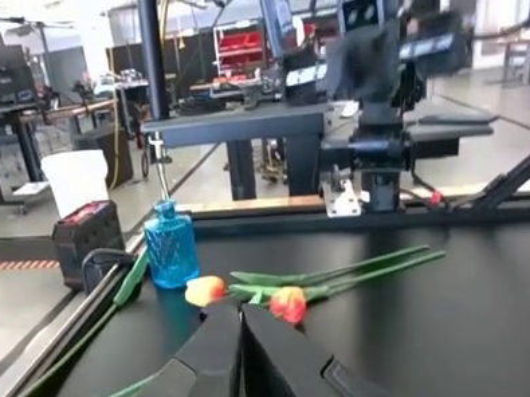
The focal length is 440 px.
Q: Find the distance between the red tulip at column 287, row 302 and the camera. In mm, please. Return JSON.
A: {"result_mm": 440}
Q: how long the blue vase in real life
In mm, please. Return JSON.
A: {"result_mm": 111}
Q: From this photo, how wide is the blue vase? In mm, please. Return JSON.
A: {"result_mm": 58}
